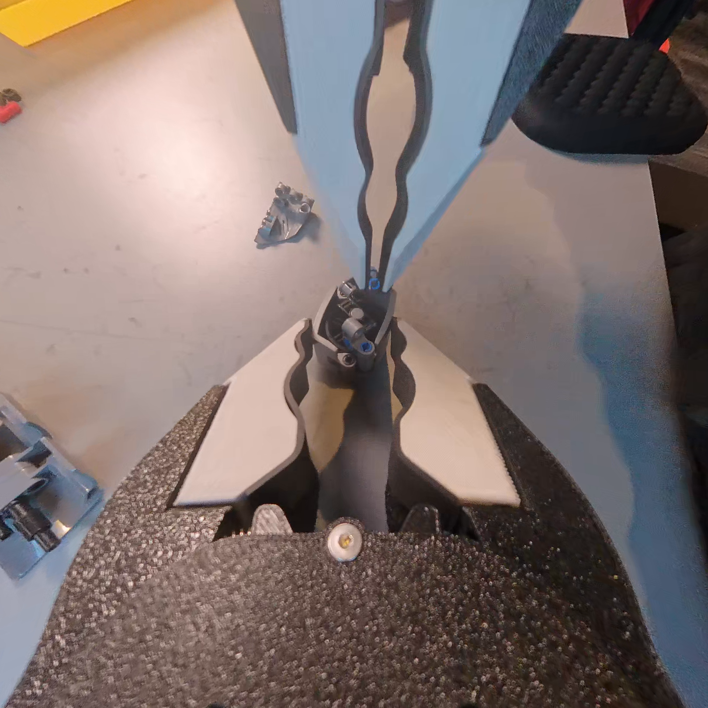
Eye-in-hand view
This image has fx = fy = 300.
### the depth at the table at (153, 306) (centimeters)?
It's about 16.0 cm away.

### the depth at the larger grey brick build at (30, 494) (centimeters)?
It's about 12.1 cm away.

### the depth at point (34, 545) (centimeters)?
It's about 12.0 cm away.

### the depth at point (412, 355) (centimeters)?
It's about 10.8 cm away.

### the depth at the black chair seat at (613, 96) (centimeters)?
It's about 24.2 cm away.

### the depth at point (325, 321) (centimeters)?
It's about 14.5 cm away.

